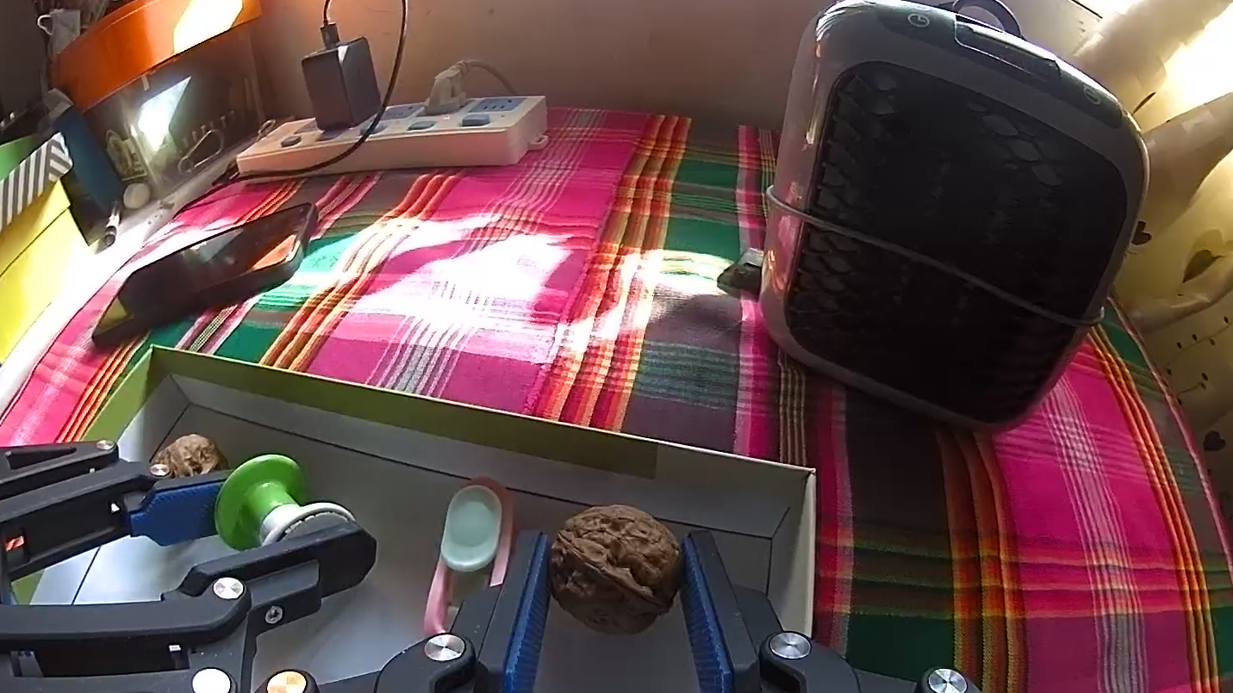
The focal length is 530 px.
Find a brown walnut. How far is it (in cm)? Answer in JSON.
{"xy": [618, 568], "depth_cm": 10.6}
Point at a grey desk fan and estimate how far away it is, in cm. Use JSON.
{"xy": [950, 207], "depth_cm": 11.5}
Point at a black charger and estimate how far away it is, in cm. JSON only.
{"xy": [341, 85], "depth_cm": 28.9}
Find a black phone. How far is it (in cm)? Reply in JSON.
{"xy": [209, 267], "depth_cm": 23.2}
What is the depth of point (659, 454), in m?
0.124
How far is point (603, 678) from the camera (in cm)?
12.0
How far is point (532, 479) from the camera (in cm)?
14.5
